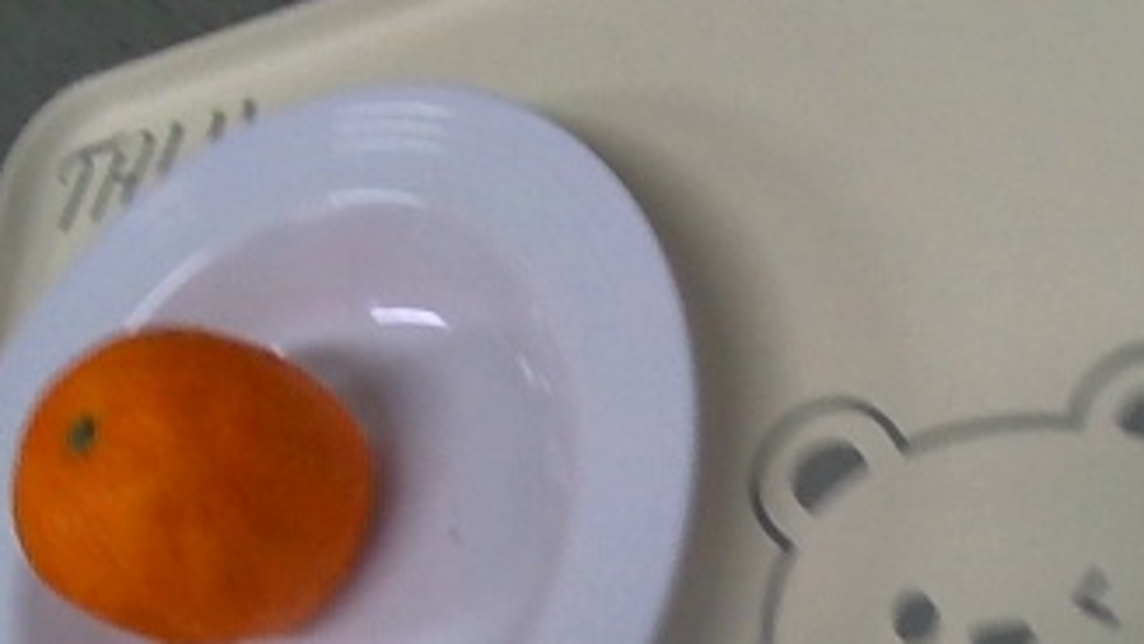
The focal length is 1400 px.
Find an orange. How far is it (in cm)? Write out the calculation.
Position in the image: (194, 484)
Endpoints: (27, 433), (362, 544)
Span in pixels = √((362 - 27)² + (544 - 433)²) = 353 px
Physical span ≈ 7.7 cm
Depth = focal length × physical span / span in pixels = 1400 × 7.7 / 353 = 30.5 cm
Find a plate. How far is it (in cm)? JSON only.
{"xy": [428, 243], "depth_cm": 35.8}
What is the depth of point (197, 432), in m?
0.30
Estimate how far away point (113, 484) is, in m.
0.29
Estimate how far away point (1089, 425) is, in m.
0.28
